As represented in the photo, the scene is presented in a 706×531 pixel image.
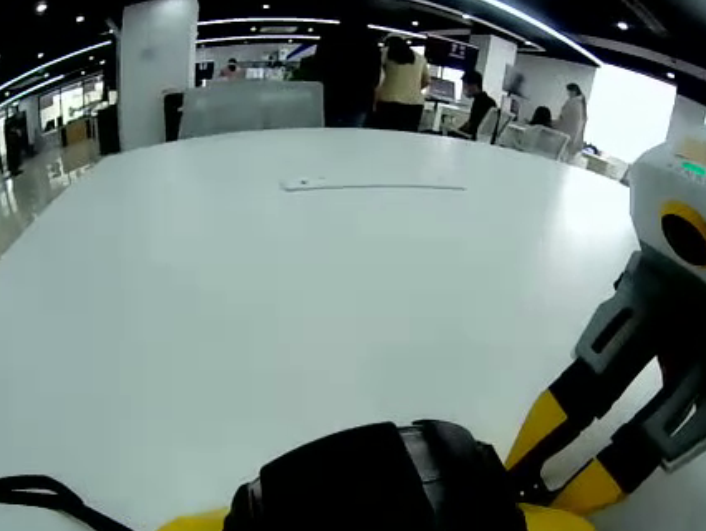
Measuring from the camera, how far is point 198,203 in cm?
43.4

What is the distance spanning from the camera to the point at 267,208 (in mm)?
413

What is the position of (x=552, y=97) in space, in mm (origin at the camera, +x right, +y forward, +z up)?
(3473, 5236, 3338)

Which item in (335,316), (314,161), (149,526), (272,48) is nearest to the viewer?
(149,526)

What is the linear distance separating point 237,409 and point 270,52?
590.2 cm

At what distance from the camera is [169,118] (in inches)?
154.65

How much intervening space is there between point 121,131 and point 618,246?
4903 millimetres

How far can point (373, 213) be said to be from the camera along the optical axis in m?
0.412

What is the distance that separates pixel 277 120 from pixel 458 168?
0.728 metres

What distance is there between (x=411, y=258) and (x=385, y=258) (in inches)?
1.01

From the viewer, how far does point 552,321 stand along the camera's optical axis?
0.830ft

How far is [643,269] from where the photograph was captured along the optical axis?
0.136 metres

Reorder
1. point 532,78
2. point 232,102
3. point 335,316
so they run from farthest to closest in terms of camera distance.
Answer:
point 532,78 > point 232,102 > point 335,316

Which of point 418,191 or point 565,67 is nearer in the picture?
point 418,191

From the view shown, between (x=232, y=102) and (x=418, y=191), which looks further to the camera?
(x=232, y=102)

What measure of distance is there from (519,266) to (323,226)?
0.674ft

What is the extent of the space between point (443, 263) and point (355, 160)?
392 millimetres

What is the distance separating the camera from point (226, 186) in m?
0.492

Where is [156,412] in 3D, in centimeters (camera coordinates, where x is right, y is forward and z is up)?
(-11.5, 16.6, -7.6)

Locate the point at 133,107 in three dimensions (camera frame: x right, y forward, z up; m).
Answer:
(-2.833, 3.585, 2.196)

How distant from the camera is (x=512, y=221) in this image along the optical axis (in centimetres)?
44.4

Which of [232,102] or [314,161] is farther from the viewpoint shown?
[232,102]

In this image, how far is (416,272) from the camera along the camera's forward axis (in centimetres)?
29.9
